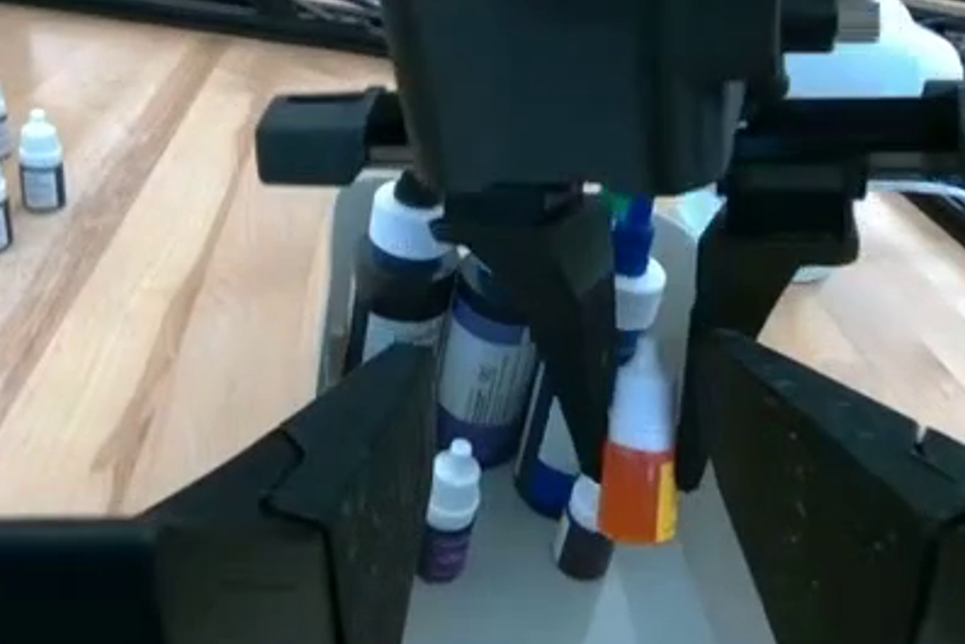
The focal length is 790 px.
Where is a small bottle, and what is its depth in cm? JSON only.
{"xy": [455, 467], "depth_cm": 22.4}
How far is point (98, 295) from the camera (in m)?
0.334
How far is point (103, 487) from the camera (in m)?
0.252
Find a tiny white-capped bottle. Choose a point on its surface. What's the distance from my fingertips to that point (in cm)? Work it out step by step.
Where the fingertips would meet: pixel (571, 359), depth ≈ 10.9 cm
Tiny white-capped bottle: pixel (44, 198), depth ≈ 37.7 cm
Ahead = object depth - fingertip depth = 37.7 - 10.9 = 26.8 cm
Right of the fingertips ≈ -22.8 cm
Down from the fingertips ≈ -3.1 cm
Total distance = √(ahead² + right² + down²) = √(26.8² + (-22.8)² + (-3.1)²) = 35.3 cm
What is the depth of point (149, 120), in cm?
48.7
